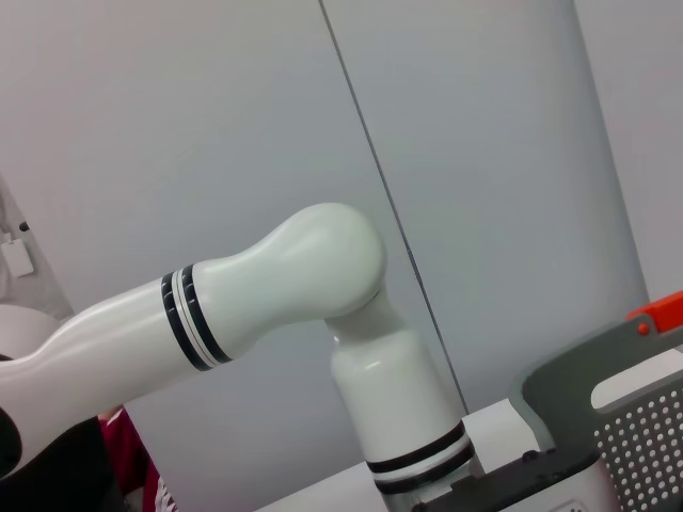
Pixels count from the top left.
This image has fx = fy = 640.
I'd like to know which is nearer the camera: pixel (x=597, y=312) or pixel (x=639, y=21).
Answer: pixel (x=639, y=21)
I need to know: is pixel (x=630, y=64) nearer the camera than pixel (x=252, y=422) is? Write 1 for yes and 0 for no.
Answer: 1
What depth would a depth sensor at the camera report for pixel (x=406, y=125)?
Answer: roughly 74.5 cm
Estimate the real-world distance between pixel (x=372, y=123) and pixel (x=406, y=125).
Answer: roughly 3.8 cm
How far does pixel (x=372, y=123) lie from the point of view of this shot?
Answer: roughly 74.1 cm
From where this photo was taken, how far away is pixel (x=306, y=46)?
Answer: roughly 71.3 cm
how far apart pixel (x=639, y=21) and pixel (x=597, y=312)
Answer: roughly 35.6 cm
